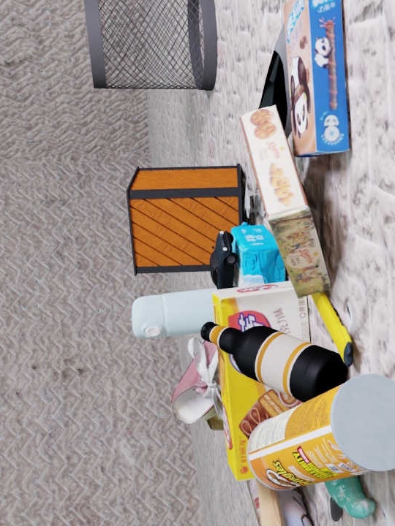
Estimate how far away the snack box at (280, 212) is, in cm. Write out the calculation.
Edges: (254, 110), (312, 294)
True size ≈ 20.0 cm
Size in the image = √((312 - 254)² + (294 - 110)²) = 193 px
Focal length ≈ 670 px
Distance from the camera = focal length × true size / size in the image = 670 × 20.0 / 193 = 69.4 cm
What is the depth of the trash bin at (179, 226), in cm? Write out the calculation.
Edges: (129, 219), (244, 219)
True size ≈ 18.8 cm
Size in the image = 244 - 129 = 115 px
Distance from the camera = focal length × true size / size in the image = 670 × 18.8 / 115 = 109.5 cm
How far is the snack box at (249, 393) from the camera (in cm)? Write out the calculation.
Edges: (240, 287), (253, 478)
True size ≈ 23.8 cm
Size in the image = √((253 - 240)² + (478 - 287)²) = 191 px
Distance from the camera = focal length × true size / size in the image = 670 × 23.8 / 191 = 83.5 cm
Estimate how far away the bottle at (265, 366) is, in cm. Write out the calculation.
Edges: (201, 328), (344, 382)
True size ≈ 16.5 cm
Size in the image = √((344 - 201)² + (382 - 328)²) = 153 px
Distance from the camera = focal length × true size / size in the image = 670 × 16.5 / 153 = 72.3 cm
